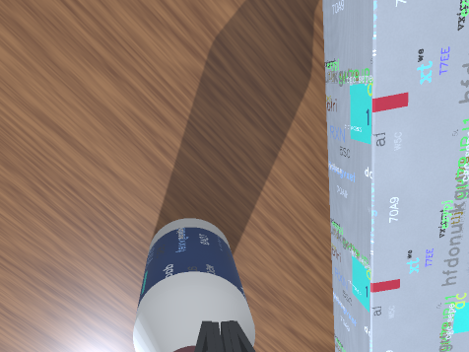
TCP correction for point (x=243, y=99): Right 0.9 inches, then up 2.7 inches.
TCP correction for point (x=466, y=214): Right 4.8 inches, then up 0.7 inches.
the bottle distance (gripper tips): 1.2 inches.
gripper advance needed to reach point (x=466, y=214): 2.5 inches.
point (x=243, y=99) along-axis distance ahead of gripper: 4.3 inches.
